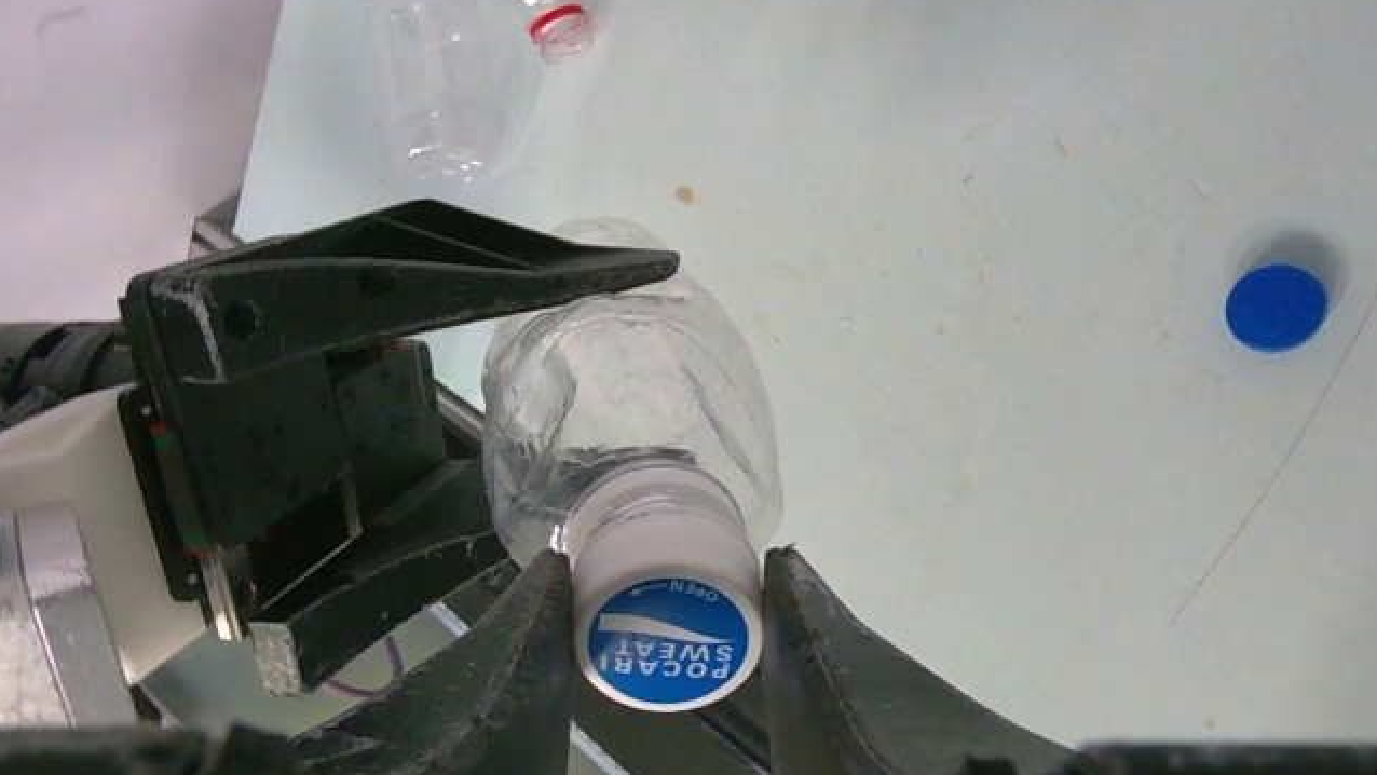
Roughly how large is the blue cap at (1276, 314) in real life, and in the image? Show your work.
True size ~ 3.0 cm
Edges: (1276, 264), (1276, 350)
Size in pixels = 350 - 264 = 86 px
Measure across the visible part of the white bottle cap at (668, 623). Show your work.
True size ~ 4.1 cm
Edges: (655, 462), (676, 712)
Size in pixels = sqrt((676 - 655)**2 + (712 - 462)**2) = 251 px
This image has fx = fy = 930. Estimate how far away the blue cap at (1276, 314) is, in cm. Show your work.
Depth = focal length * true size / size in pixels = 930 * 3.0 / 86 = 32.4 cm
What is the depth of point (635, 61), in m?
0.476
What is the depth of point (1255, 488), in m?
0.332
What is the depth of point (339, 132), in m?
0.621
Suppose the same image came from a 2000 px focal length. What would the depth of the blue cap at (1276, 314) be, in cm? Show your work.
Depth = focal length * true size / size in pixels = 2000 * 3.0 / 86 = 69.8 cm
